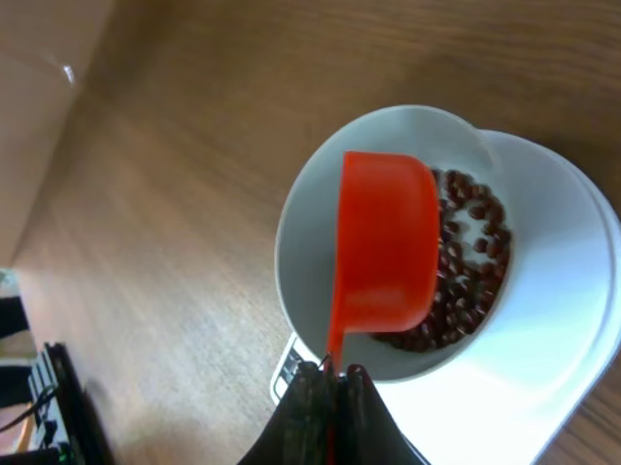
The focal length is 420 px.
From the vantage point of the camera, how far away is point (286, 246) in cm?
22.0

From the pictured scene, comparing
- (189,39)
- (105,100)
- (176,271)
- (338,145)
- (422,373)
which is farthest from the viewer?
(105,100)

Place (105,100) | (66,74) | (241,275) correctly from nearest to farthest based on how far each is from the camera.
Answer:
(241,275)
(105,100)
(66,74)

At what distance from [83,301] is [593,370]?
602mm

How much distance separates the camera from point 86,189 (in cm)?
67.3

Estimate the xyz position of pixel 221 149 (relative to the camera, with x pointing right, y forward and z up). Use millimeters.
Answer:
(-90, 438, 86)

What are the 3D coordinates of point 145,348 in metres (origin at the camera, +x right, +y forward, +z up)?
(-0.173, 0.456, -0.123)

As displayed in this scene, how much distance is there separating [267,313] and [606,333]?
0.237m

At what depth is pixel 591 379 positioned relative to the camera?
0.167 m

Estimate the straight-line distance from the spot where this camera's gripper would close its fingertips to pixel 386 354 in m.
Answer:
0.107

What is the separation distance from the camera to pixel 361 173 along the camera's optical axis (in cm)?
13.2

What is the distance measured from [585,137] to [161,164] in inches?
17.79

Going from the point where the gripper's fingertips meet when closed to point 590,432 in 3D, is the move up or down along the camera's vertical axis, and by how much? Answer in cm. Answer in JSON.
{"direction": "down", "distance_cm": 5.6}

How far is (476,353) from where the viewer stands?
18.5 centimetres

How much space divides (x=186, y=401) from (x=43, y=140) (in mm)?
660

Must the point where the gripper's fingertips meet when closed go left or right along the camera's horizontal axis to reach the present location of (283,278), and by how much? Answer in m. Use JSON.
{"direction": "left", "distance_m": 0.019}

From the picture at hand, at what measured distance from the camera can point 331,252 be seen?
234 millimetres

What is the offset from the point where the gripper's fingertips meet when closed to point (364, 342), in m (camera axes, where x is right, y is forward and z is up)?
(0.020, 0.109, -0.019)

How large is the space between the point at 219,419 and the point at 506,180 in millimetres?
296

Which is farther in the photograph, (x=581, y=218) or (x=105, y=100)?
(x=105, y=100)

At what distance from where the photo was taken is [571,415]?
7.36 inches

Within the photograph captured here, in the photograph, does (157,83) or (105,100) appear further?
(105,100)

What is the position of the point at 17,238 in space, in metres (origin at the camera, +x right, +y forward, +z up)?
(-0.576, 0.864, -0.011)

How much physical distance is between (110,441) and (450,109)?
0.476 meters

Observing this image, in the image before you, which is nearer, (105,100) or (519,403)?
(519,403)

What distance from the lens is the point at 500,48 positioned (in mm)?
251

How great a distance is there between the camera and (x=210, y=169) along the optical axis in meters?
0.445
